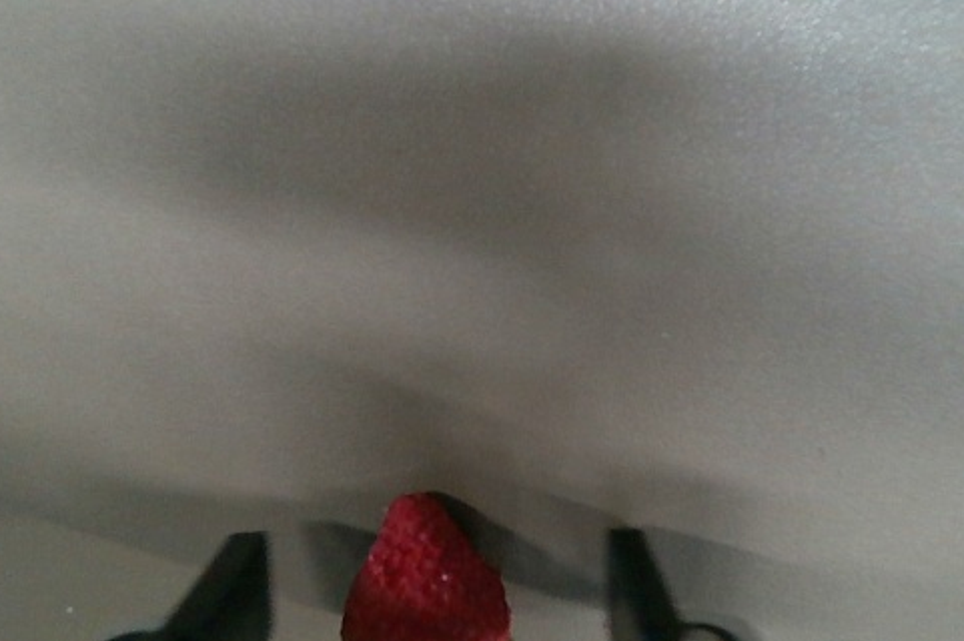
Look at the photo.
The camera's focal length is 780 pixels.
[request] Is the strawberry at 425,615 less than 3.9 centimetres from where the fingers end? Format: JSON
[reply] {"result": true}
